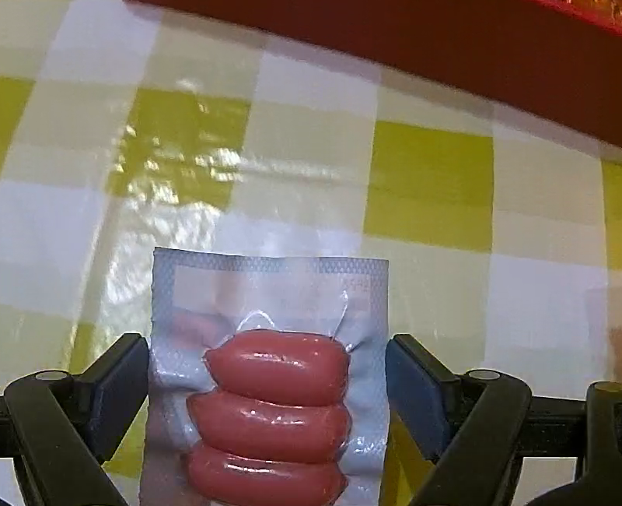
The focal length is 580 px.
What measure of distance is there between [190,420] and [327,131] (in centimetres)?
14.7

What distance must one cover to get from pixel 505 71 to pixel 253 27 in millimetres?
119

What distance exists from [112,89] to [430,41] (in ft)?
0.476

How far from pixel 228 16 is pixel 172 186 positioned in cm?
9.0

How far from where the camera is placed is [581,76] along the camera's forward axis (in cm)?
21.9

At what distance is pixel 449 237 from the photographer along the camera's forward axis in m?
0.233

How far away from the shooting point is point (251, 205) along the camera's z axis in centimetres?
23.5

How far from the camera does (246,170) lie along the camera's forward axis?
0.240 metres

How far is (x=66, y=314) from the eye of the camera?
0.217m

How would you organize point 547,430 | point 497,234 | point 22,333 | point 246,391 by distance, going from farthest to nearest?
point 497,234, point 22,333, point 246,391, point 547,430

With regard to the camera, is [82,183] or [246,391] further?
[82,183]

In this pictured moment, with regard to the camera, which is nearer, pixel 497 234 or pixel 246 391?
pixel 246 391

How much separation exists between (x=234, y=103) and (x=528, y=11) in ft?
0.431

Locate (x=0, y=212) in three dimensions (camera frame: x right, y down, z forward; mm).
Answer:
(-136, -17, 229)

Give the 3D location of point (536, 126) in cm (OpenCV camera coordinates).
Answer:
(10.6, -5.7, 25.2)

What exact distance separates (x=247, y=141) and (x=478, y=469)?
194 millimetres

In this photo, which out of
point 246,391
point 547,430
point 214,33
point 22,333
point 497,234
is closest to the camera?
point 547,430

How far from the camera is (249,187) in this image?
9.34 inches

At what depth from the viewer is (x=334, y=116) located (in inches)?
9.83

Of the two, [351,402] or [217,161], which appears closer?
[351,402]

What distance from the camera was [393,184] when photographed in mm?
240

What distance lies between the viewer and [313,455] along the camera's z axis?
0.135 metres

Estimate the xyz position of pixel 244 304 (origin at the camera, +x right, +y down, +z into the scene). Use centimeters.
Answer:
(-1.7, 1.3, 14.7)
